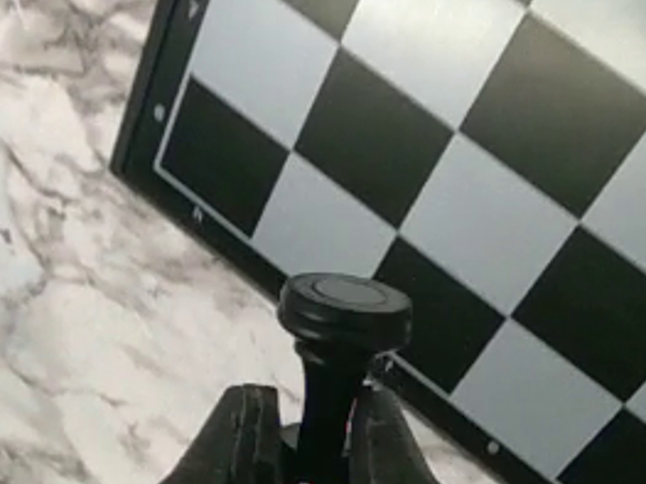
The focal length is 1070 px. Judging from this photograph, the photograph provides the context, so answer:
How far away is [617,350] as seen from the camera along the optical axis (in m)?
0.226

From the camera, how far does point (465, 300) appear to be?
0.243m

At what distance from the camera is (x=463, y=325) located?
246mm

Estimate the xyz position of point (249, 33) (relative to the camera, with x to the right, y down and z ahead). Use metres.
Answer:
(-0.016, -0.047, 0.242)

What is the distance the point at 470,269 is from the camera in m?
0.238

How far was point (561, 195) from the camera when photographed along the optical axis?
0.216m

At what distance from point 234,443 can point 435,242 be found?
0.131 m

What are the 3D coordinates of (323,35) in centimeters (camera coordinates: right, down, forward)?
(0.0, -4.4, 23.1)

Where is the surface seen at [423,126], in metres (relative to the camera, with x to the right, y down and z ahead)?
(0.022, -0.024, 0.228)

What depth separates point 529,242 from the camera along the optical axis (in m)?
0.226

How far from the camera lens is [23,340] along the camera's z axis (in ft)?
1.255

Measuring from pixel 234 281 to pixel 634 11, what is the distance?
0.151 m

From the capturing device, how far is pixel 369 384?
0.139 meters

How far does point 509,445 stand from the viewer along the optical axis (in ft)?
0.841
